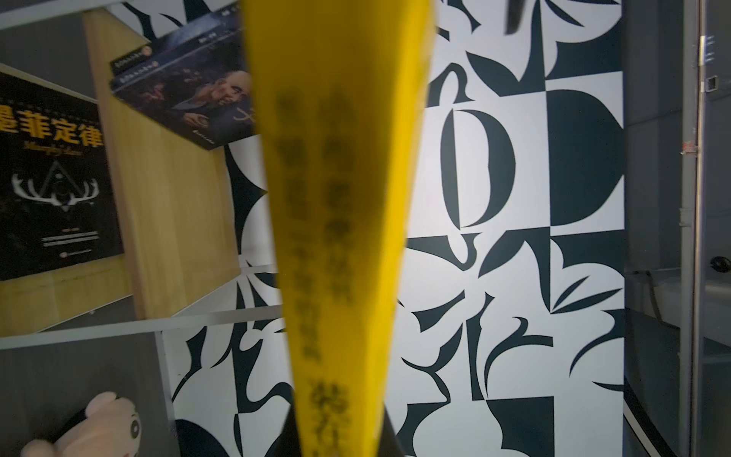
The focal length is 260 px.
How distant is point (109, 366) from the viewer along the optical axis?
0.420 meters

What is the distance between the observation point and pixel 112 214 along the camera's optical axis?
0.389 m

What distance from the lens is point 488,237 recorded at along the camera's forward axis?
1.658ft

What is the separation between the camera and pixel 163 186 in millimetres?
298

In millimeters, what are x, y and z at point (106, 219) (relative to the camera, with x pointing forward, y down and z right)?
(381, -17, -360)

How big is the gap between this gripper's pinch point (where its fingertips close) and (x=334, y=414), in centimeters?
4.0

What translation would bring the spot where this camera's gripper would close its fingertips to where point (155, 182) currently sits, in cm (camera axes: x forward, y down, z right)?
(19.3, -10.2, -21.6)

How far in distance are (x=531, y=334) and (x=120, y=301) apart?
2.543 feet

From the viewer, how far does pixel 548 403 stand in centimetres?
52.9

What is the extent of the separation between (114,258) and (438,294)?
56.7 cm

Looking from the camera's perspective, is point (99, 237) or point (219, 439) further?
point (219, 439)

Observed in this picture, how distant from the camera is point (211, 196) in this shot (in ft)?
1.278

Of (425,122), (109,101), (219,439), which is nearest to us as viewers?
(109,101)

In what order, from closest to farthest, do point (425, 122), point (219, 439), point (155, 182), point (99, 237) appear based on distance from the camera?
1. point (155, 182)
2. point (99, 237)
3. point (425, 122)
4. point (219, 439)

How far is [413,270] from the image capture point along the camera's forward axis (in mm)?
521

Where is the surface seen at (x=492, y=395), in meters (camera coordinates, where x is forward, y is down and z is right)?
(0.533, 0.320, 0.299)

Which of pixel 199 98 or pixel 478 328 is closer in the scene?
pixel 199 98

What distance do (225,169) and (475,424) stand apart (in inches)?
26.95

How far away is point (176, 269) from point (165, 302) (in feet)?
0.122

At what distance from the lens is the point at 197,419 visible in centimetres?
57.2

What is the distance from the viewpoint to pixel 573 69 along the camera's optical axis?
1.544 feet

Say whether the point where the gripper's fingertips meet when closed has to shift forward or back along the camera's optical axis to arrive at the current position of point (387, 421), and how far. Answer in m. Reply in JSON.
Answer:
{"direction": "back", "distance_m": 0.026}

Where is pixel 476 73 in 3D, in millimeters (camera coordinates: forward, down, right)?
(480, -277, 238)

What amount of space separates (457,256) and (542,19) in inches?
17.06

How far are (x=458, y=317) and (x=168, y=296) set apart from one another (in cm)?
49.7

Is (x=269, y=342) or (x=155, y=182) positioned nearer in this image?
(x=155, y=182)

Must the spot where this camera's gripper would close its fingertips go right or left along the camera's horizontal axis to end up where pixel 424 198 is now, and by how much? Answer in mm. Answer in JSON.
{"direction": "right", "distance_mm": 150}
